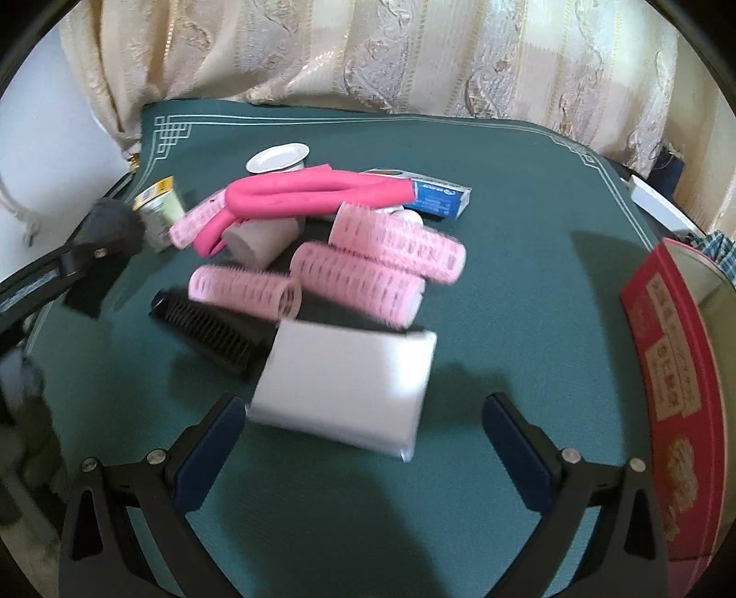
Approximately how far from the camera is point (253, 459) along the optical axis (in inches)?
4.55

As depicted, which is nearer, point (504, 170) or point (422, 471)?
point (422, 471)

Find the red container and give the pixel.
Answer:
[666,359]

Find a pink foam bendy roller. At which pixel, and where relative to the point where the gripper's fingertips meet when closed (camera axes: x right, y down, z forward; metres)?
(317, 191), offset (-0.029, -0.112, 0.033)

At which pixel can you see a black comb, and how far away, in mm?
(207, 329), 142 mm

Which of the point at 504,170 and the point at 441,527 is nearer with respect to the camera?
the point at 441,527

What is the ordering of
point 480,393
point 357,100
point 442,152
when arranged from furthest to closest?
point 357,100 → point 442,152 → point 480,393

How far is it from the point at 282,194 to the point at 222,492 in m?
0.164

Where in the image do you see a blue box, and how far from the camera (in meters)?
(439, 195), 0.170 meters

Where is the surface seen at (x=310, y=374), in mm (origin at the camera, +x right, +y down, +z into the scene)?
(-22, 26, 117)

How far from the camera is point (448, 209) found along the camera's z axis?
0.171m

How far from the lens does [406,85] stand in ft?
0.975

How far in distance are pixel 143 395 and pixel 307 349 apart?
4.84 inches

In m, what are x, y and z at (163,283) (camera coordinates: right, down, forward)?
(-0.162, -0.025, 0.189)

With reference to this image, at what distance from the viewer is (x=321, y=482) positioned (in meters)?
0.109

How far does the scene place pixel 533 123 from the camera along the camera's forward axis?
1.029 ft

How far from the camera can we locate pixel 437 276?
0.469ft

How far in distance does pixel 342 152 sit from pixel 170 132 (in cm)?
34.2

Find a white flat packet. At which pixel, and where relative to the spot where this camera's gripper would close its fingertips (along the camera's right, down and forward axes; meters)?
(343,391), offset (-0.009, -0.005, -0.017)

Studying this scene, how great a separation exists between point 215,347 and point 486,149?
338mm

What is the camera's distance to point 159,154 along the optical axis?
13.47 inches

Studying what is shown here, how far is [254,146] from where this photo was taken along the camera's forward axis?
321 mm
